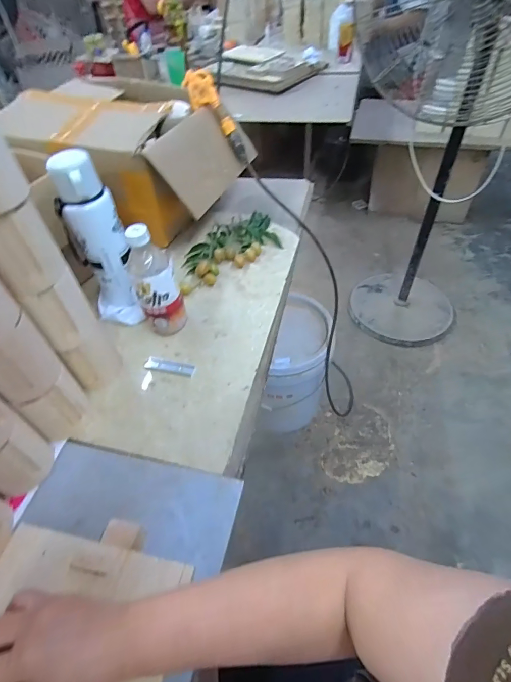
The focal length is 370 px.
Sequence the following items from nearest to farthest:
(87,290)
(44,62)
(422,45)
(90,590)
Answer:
(90,590) → (87,290) → (422,45) → (44,62)

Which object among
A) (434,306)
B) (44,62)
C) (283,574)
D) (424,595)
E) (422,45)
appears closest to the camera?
(424,595)

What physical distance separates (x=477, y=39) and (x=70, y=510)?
49.18 inches

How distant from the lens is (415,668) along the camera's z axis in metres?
0.204

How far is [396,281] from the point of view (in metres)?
1.675

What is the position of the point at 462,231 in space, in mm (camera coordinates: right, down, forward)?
(1054, -557, 1902)

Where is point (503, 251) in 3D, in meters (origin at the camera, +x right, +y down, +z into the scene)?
(1.204, -0.435, 1.811)

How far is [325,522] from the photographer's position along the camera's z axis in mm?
1069

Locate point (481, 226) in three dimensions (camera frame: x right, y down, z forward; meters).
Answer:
(1.152, -0.584, 1.898)

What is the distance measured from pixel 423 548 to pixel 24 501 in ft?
3.264

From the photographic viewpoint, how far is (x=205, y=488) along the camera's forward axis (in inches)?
18.49

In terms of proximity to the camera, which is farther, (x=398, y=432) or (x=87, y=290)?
(x=398, y=432)

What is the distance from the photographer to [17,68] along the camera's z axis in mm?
1129

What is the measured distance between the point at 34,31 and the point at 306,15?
4.836ft

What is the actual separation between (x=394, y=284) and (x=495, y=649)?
164.4 centimetres

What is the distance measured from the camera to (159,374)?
1.928ft

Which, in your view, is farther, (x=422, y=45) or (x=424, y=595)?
(x=422, y=45)

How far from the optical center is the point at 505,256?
1772 mm

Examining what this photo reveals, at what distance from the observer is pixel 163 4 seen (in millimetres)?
1744

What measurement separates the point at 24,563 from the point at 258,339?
409 mm

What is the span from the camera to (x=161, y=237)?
2.520ft

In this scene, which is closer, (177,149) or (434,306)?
(177,149)

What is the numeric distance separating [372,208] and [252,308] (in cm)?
168.6
